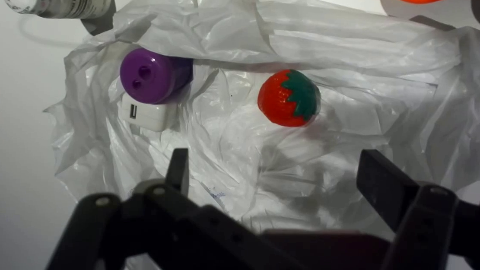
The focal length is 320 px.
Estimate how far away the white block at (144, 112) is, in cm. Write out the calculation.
Physical size ≈ 5.3 cm
Opposite edges: (118, 108), (176, 119)
Apparent size = √((176 − 118)² + (119 − 108)²) = 59 px
Depth = focal length × physical size ÷ apparent size = 320 × 5.3 ÷ 59 = 28.7 cm
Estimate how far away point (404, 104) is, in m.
0.233
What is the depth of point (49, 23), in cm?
34.7
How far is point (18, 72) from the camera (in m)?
0.388
